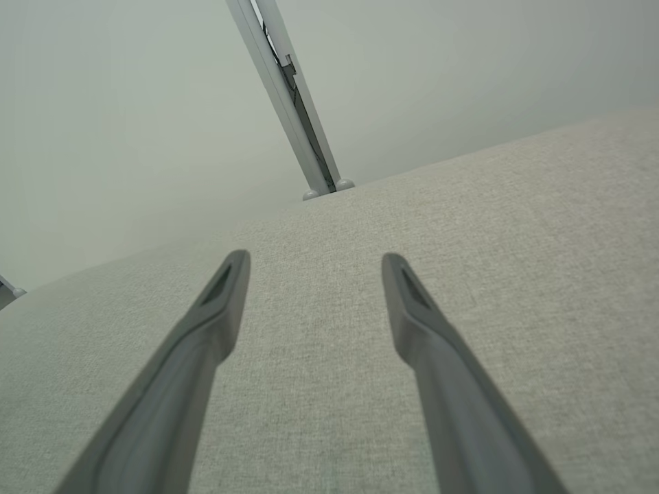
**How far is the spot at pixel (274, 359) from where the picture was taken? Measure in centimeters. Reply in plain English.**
It's roughly 22.8 cm from the lens.

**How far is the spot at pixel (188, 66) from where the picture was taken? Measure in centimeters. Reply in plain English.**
It's roughly 60.2 cm from the lens.

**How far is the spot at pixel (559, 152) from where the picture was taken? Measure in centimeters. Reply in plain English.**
It's roughly 31.8 cm from the lens.

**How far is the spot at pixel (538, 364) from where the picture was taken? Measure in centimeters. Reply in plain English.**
It's roughly 16.9 cm from the lens.

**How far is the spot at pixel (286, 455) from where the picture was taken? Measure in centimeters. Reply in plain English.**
It's roughly 17.6 cm from the lens.

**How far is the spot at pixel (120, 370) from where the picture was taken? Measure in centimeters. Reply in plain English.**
It's roughly 27.6 cm from the lens.

